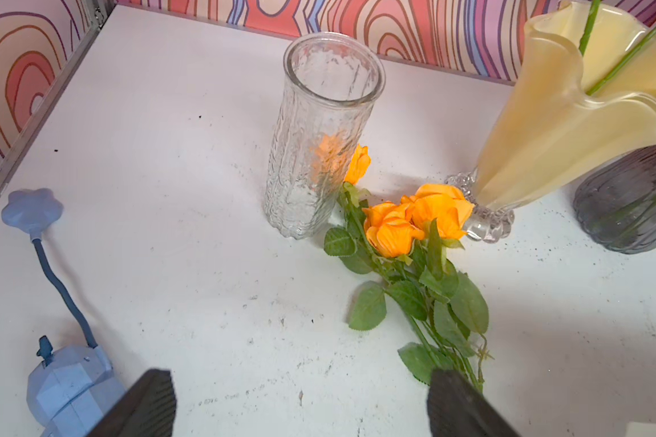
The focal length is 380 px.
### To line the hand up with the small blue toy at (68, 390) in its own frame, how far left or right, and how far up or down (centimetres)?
16.1 centimetres left, then 15.9 centimetres down.

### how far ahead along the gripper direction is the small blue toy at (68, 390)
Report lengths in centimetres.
11.3 centimetres.

